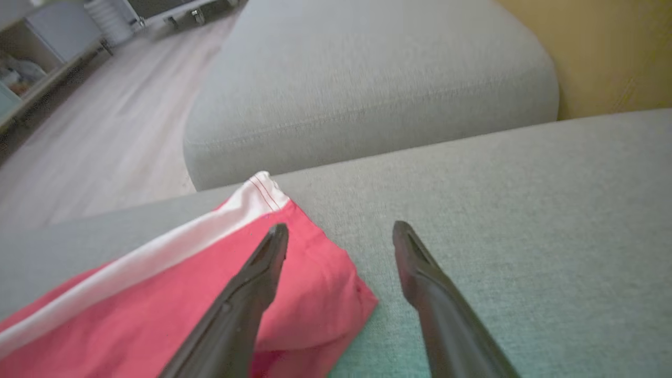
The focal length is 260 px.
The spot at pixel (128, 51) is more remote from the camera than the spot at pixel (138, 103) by 2.2ft.
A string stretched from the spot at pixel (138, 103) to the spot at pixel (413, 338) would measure 5.8ft.
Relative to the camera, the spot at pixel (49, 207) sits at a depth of 3.3ft.
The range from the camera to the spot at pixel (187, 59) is 5.1ft.
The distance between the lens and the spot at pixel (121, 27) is 7.1ft.
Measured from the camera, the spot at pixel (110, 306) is 0.5ft away.
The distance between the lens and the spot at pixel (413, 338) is 0.4ft.
